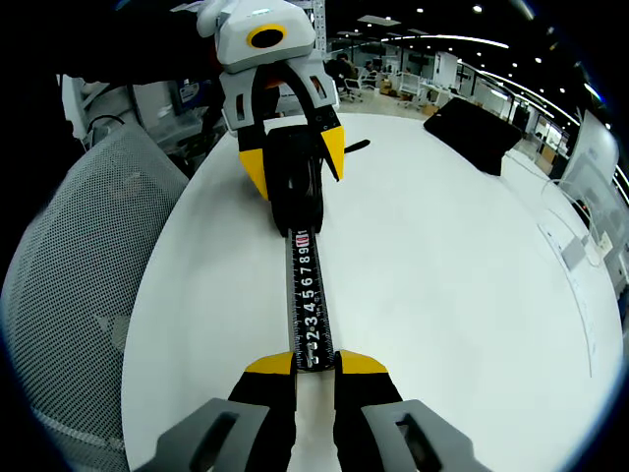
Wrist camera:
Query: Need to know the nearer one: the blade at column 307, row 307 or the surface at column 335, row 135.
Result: It looks like the blade at column 307, row 307 is nearer.
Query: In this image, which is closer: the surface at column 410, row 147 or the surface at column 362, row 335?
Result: The surface at column 362, row 335 sits closer.
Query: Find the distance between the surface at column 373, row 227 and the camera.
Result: 190 millimeters.
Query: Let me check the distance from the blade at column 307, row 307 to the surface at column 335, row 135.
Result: That's roughly 140 millimeters.
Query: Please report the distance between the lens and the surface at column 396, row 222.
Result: Maybe 191 millimeters.
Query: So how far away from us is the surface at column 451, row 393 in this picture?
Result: 96 millimeters.
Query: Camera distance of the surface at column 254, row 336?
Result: That's 133 millimeters.
